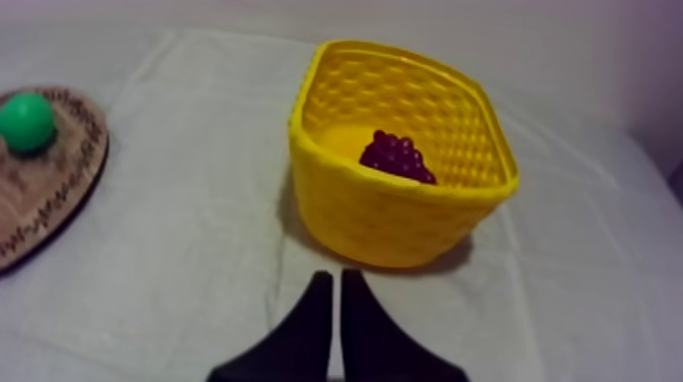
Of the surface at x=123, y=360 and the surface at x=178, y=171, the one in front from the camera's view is the surface at x=123, y=360.
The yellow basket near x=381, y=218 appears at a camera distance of 27.6 cm.
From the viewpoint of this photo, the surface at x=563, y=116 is 64.7 cm away.
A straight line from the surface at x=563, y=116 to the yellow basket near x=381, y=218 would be 54.8 cm long.
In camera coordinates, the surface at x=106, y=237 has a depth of 28.9 cm.
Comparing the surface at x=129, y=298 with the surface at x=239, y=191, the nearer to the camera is the surface at x=129, y=298.
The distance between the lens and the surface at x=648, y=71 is 61.3 cm.
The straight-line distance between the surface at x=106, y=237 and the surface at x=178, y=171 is 10.3 cm.
